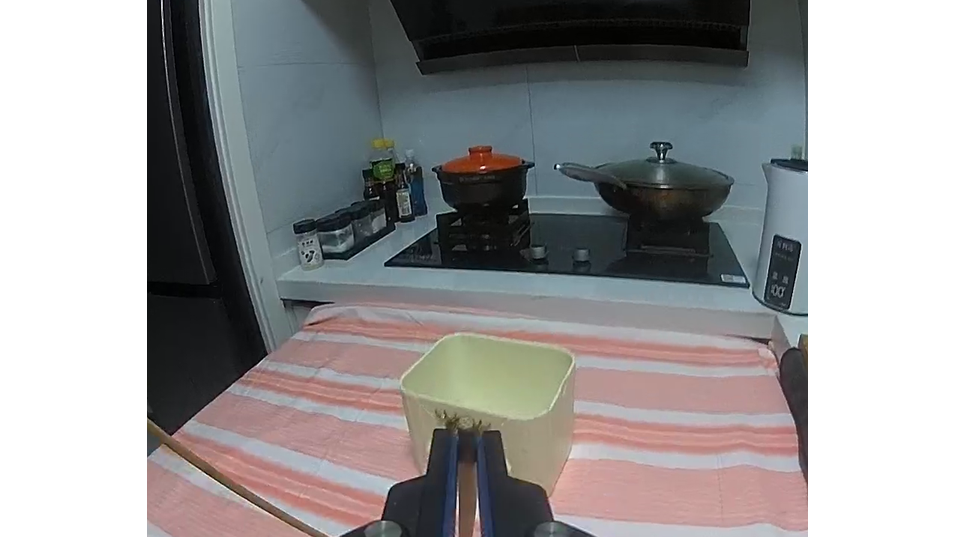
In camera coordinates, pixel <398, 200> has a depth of 134.3 cm.
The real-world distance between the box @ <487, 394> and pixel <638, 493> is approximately 21.8 cm.
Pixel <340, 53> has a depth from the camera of 117.3 cm.
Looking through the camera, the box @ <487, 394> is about 54.7 cm away.
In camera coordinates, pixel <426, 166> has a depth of 142.1 cm.
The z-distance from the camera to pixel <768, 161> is 105.3 cm.
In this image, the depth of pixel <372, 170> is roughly 129.3 cm.
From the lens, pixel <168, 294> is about 112.1 cm away.
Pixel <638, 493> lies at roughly 42.2 cm from the camera.
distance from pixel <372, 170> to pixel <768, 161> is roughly 111.7 cm
